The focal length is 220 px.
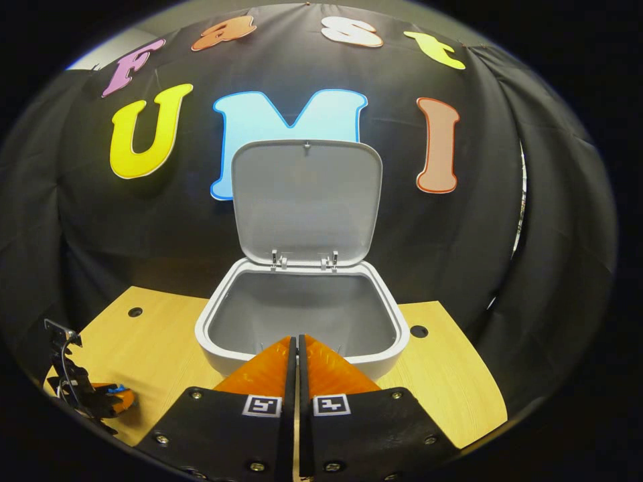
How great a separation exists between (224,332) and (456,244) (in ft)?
2.060

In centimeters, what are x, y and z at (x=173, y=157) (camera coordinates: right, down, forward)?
(-35.2, -23.8, 39.1)

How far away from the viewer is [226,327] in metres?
0.220

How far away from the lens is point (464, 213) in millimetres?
511

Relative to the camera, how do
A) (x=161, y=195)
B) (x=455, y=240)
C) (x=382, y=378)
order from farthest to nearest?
1. (x=455, y=240)
2. (x=161, y=195)
3. (x=382, y=378)

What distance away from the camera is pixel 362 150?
23.5 centimetres

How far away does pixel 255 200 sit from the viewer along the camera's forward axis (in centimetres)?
26.4

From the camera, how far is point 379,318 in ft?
0.755

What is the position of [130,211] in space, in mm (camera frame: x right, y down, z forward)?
(-542, -105, 424)

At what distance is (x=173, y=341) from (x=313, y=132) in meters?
0.654

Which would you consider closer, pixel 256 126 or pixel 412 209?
pixel 256 126

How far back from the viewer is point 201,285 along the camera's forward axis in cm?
54.6

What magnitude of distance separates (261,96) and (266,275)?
42.7cm

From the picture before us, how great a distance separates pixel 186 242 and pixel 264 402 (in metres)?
0.542

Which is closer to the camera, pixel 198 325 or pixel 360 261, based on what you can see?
pixel 198 325

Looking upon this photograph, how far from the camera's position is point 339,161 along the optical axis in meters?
0.242

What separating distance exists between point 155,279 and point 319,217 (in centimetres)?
61.4

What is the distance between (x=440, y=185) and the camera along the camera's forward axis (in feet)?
1.535

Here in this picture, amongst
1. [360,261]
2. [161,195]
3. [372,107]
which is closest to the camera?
[360,261]

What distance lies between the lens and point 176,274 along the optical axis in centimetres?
52.5

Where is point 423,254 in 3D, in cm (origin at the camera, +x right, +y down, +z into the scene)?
(28.7, 4.1, 54.9)

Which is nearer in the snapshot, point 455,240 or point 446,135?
point 446,135
